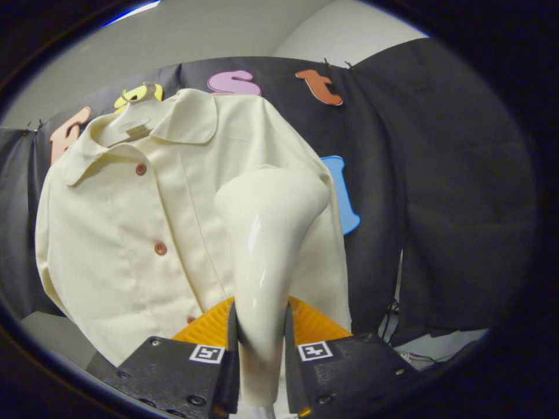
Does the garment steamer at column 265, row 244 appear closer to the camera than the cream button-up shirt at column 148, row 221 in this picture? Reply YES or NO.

YES

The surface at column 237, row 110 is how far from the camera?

222mm

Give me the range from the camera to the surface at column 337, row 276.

201mm

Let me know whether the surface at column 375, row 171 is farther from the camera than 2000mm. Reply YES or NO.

NO

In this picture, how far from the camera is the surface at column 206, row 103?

208mm

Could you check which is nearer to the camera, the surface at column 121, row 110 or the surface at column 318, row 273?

the surface at column 318, row 273

